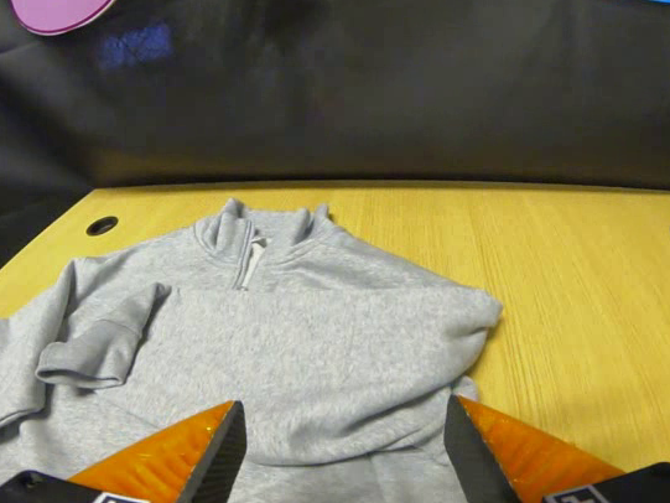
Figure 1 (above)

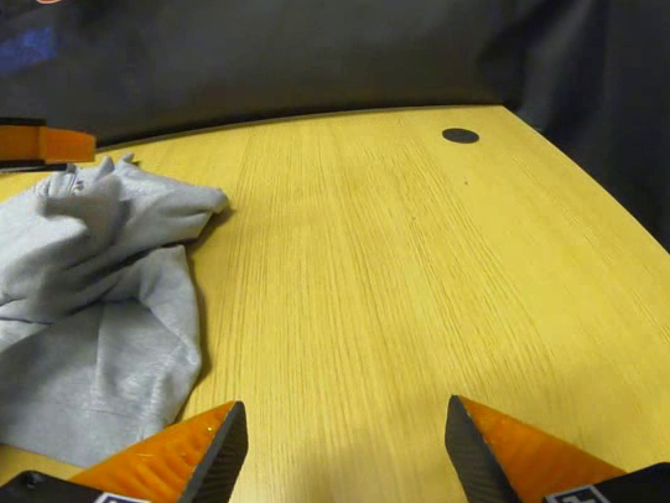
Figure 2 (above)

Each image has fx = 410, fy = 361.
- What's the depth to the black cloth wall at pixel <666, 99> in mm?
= 513
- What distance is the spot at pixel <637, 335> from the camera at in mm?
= 251
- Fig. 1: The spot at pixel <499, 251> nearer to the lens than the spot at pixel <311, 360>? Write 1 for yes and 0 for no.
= 0
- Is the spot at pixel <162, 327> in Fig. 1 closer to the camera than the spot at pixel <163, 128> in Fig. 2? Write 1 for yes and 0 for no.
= 1
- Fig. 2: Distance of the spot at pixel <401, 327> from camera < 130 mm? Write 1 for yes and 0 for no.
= 0
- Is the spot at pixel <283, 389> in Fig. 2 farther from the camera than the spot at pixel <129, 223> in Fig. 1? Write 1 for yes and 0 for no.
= 0
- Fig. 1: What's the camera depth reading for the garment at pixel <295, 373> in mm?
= 290
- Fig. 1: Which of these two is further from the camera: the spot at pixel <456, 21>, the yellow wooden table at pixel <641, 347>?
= spot at pixel <456, 21>
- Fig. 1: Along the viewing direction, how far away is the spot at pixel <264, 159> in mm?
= 576
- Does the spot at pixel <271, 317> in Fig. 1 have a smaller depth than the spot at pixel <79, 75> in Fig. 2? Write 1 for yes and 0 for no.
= 1
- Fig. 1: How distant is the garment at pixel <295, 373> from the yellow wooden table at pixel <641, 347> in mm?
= 312
